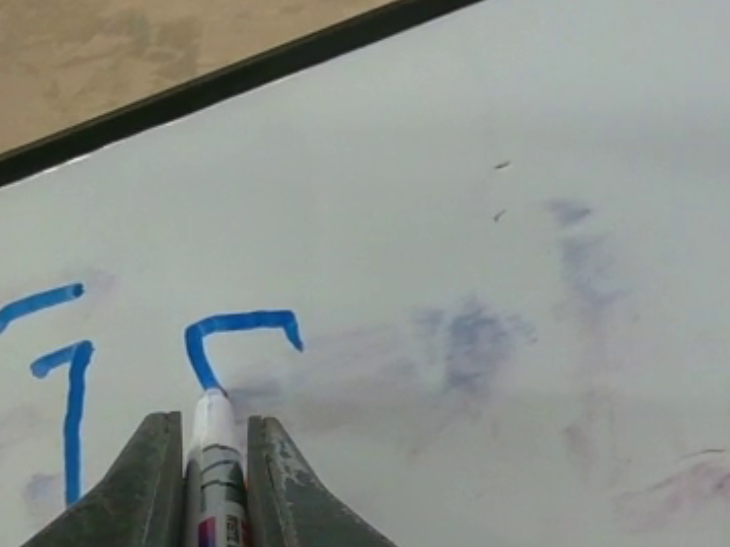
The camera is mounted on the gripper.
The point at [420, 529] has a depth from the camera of 193 mm.
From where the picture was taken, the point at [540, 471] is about 193 mm away.
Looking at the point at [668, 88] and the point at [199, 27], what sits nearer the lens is the point at [668, 88].
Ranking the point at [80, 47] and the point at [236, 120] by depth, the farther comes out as the point at [80, 47].
